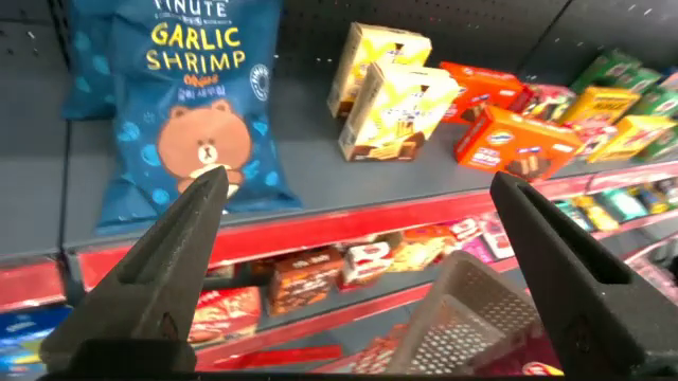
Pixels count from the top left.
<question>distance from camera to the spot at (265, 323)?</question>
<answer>Roughly 26.9 in</answer>
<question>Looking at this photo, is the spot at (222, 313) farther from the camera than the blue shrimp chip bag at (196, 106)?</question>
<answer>Yes</answer>
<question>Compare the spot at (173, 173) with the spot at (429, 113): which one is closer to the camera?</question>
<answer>The spot at (173, 173)</answer>
